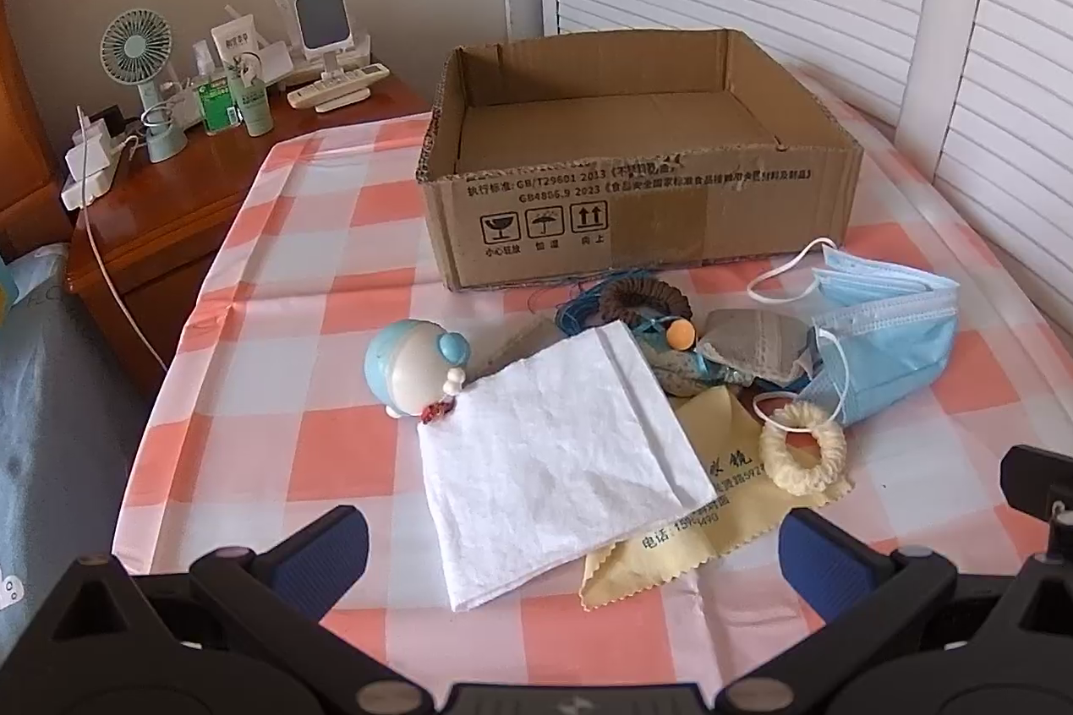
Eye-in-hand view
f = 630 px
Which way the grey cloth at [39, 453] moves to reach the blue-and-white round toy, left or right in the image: right.
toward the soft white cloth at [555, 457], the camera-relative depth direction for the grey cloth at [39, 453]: closer
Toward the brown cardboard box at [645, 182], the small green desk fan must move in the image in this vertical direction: down.
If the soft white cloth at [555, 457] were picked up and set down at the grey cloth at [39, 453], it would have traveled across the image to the left.
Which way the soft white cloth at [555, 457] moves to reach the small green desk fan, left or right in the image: left.
